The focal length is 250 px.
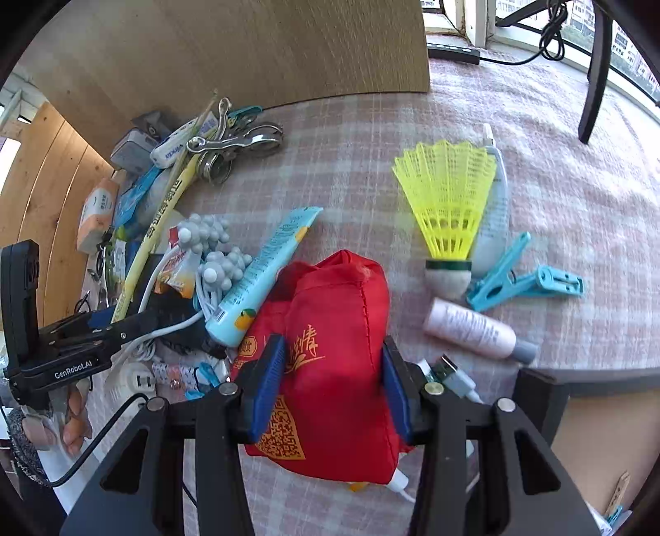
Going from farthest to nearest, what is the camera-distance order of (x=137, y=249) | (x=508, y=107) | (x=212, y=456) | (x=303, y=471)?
(x=137, y=249) → (x=508, y=107) → (x=303, y=471) → (x=212, y=456)

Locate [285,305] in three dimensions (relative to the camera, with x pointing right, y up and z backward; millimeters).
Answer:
(-26, -18, -143)

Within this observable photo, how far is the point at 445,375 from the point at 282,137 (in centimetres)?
21.9

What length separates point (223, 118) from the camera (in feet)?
0.597

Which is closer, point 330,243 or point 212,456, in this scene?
point 212,456

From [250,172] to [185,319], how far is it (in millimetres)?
137

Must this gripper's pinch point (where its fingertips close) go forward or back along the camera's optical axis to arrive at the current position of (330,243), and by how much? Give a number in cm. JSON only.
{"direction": "forward", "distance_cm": 4.0}

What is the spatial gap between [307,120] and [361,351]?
0.662 ft

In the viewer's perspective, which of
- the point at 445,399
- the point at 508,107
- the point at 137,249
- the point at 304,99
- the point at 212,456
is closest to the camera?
the point at 212,456

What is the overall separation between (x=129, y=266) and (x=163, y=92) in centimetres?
20.8

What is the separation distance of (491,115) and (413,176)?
123 millimetres

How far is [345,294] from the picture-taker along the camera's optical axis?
0.106m

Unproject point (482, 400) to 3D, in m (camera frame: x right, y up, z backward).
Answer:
(0.092, -0.077, -0.120)

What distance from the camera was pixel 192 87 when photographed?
0.614 feet

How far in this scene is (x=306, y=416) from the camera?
0.332ft

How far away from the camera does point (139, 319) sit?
16.5 cm

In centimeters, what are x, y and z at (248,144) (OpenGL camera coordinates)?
(-6.9, 10.9, -18.4)

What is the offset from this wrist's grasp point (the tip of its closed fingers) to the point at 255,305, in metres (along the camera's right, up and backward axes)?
(-0.048, 0.018, -0.021)

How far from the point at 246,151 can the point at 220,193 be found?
0.154ft

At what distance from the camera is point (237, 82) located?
18.5cm

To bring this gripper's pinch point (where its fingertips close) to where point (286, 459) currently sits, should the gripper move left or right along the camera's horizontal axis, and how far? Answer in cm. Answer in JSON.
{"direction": "left", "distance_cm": 2.3}

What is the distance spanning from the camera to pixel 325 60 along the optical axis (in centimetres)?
15.9

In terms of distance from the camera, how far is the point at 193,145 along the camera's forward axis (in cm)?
17.5

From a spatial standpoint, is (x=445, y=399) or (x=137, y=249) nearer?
(x=445, y=399)

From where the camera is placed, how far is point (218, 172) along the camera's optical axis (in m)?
0.204

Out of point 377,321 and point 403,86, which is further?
point 403,86

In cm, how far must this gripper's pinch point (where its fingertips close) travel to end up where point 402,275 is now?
6.0
